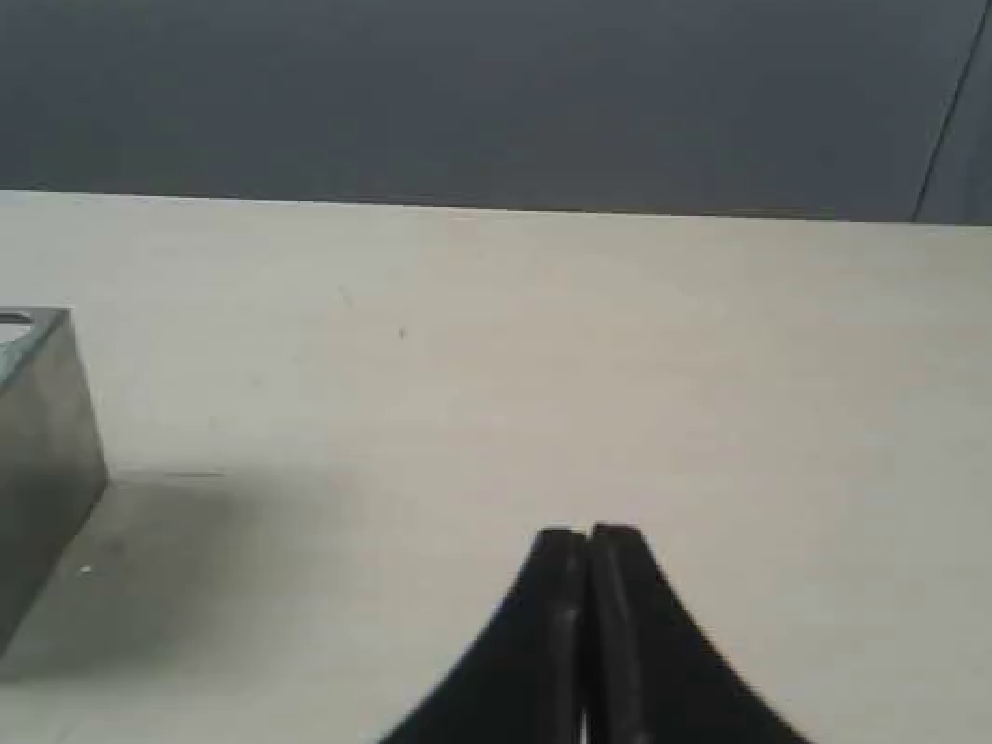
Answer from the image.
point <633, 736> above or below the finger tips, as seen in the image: Below.
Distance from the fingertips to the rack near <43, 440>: 30.0 centimetres.
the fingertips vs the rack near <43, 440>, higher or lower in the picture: Lower.
